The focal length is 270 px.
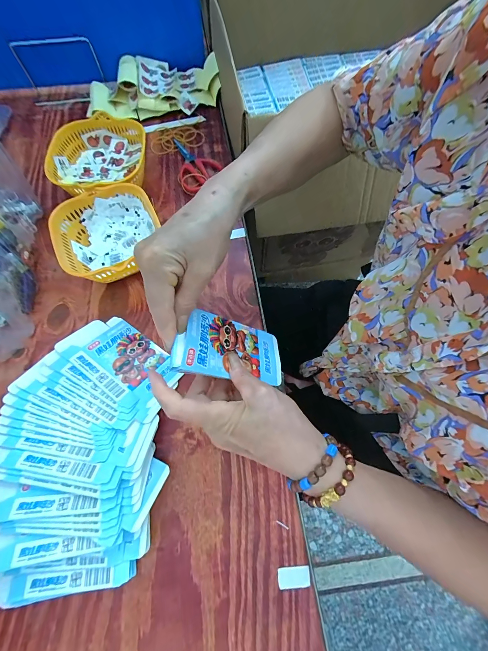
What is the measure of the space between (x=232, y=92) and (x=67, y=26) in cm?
27.3

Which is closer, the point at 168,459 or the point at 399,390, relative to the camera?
the point at 399,390

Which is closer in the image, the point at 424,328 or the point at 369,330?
the point at 424,328

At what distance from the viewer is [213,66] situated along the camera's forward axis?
520 mm

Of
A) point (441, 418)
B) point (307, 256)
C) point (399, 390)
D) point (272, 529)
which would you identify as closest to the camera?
point (441, 418)

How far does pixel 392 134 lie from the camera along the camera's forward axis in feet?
0.820

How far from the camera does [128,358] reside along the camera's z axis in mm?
344

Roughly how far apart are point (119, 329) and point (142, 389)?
3.79 inches

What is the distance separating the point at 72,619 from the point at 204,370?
0.280m

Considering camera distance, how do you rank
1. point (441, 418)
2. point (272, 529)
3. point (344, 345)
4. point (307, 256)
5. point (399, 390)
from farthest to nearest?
point (307, 256), point (344, 345), point (272, 529), point (399, 390), point (441, 418)

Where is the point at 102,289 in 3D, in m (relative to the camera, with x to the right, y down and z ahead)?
(-0.206, -0.053, 0.391)

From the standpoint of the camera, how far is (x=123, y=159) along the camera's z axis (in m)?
0.445

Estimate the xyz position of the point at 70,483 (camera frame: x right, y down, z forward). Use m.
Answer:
(-0.175, 0.159, 0.271)

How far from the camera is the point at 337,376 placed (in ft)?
1.148

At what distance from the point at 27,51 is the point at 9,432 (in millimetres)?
679

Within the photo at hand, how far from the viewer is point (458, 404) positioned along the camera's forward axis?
20.0 cm

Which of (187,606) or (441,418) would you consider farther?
(187,606)

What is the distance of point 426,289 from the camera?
0.229 meters

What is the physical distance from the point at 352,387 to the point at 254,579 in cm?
22.9

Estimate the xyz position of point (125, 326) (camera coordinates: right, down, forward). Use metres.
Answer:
(-0.164, 0.001, 0.372)

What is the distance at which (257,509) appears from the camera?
297 mm

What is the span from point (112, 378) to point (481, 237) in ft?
1.221

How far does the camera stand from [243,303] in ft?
1.270
